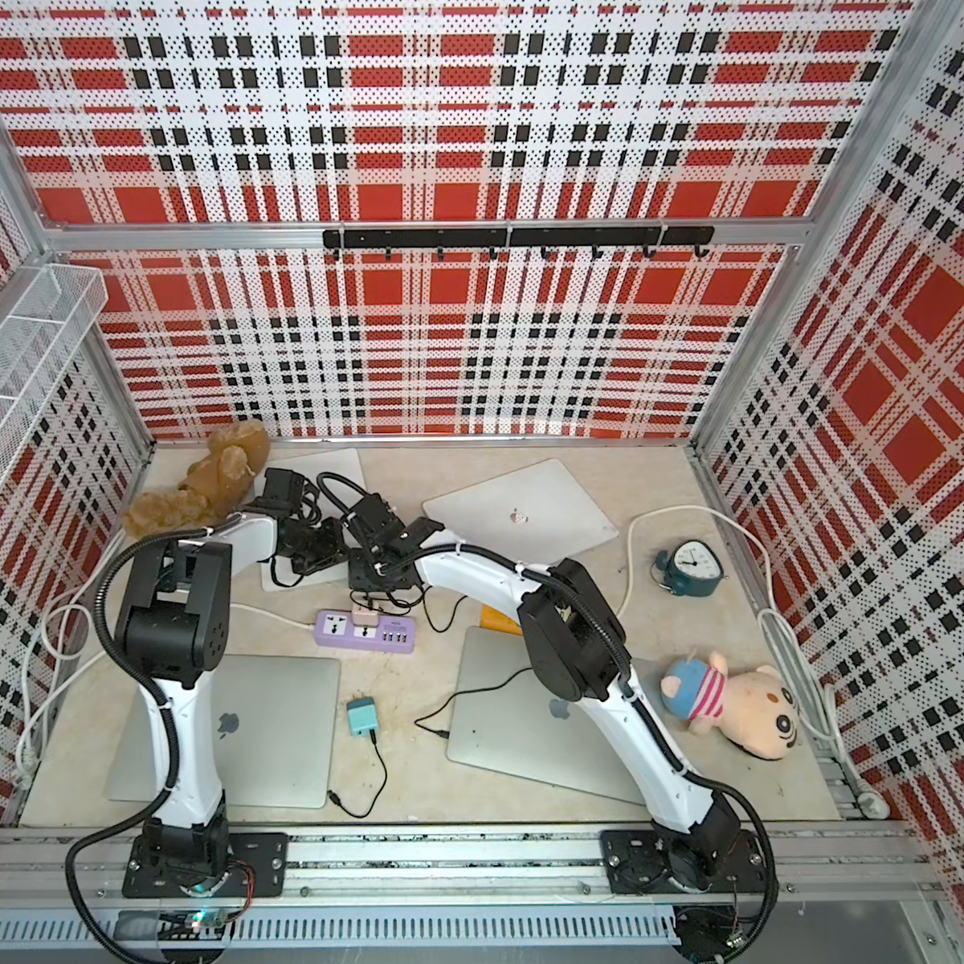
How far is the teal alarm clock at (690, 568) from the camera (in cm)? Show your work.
Endpoints: (665, 583), (716, 554)
Actual span ≈ 10.1 cm
Span in pixels = sqrt((716 - 665)^2 + (583 - 554)^2) = 59 px
Focal length ≈ 590 px
Distance from the camera = focal length * actual span / span in pixels = 590 * 10.1 / 59 = 101.0 cm
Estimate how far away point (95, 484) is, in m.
1.10
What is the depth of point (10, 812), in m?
0.84
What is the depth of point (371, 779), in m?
0.82
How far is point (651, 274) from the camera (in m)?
0.99
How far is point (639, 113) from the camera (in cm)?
79.8
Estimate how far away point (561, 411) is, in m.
1.26
